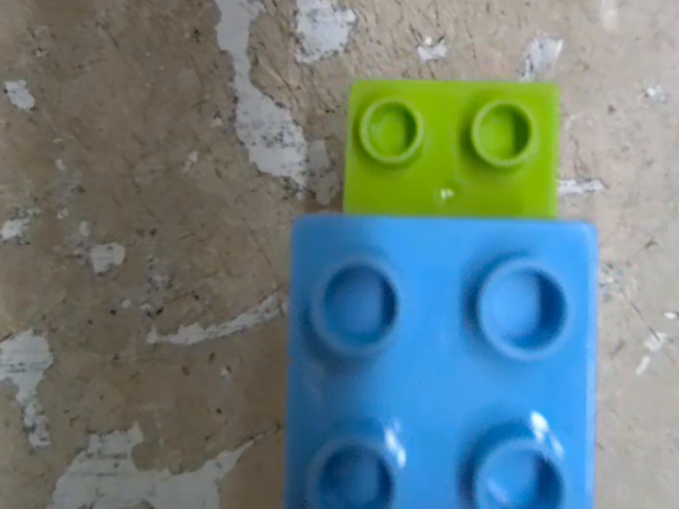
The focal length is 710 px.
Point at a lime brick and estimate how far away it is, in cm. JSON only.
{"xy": [449, 146], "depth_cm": 10.3}
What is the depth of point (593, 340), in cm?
7.2
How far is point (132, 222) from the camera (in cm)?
15.1
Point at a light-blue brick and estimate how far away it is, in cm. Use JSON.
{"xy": [441, 313], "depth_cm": 7.2}
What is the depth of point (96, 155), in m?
0.153
